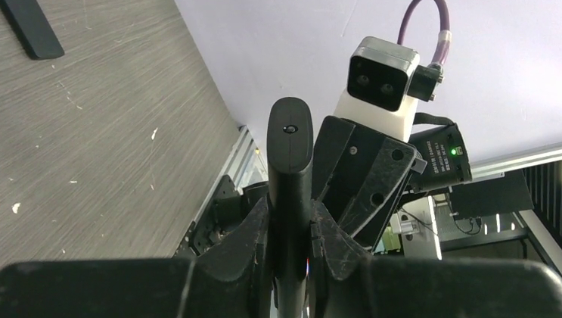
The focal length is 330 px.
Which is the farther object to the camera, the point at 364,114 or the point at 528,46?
the point at 528,46

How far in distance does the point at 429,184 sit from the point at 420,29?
525 mm

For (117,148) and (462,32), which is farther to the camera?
(462,32)

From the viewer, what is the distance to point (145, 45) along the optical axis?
1.843ft

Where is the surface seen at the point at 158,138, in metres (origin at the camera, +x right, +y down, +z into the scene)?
(-0.196, -0.032, 0.532)

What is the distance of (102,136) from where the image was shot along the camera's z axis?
1.407 feet

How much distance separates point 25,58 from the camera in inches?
14.21

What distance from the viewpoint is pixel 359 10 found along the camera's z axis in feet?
2.225

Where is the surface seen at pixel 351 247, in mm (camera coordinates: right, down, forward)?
(19, 24, 87)

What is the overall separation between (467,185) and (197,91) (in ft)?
2.652

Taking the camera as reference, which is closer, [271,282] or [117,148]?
[271,282]

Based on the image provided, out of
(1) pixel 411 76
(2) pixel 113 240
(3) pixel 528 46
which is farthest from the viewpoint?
(3) pixel 528 46

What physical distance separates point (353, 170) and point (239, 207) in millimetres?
399

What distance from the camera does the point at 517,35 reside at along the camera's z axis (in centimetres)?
65.9

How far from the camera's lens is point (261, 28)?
71.9 cm

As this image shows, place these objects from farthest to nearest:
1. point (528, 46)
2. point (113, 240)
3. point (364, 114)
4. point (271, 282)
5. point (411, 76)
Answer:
1. point (528, 46)
2. point (113, 240)
3. point (364, 114)
4. point (411, 76)
5. point (271, 282)

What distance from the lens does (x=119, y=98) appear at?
0.476 m

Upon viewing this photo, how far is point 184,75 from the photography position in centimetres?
65.8

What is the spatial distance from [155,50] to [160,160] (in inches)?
8.09

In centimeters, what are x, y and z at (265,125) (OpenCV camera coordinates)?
(-4.0, -8.7, 85.4)

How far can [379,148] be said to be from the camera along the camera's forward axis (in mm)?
219

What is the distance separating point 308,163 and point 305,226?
26 millimetres

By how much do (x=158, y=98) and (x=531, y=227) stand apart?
482.2cm
